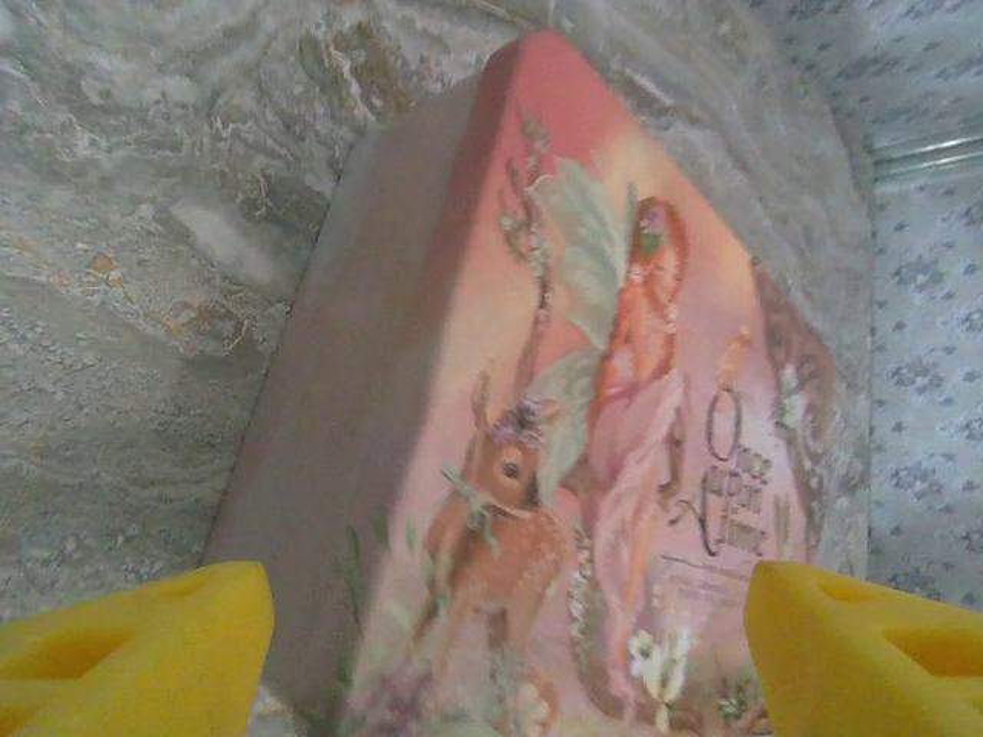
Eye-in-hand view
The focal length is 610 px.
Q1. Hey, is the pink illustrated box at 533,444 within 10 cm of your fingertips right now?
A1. yes

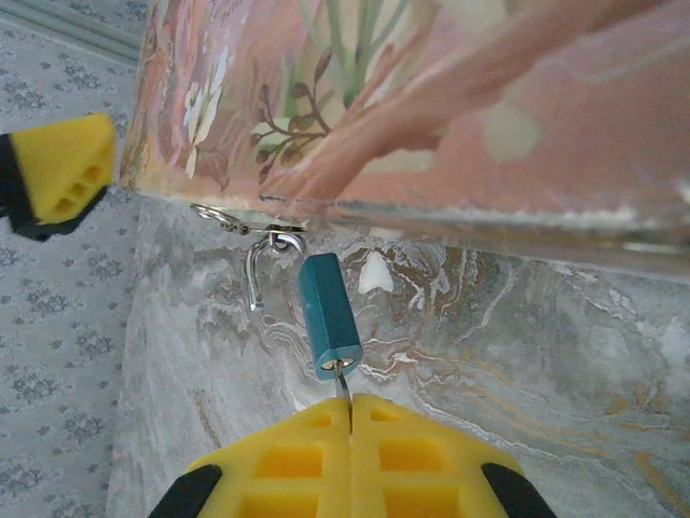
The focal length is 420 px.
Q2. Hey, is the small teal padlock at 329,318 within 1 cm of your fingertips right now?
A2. no

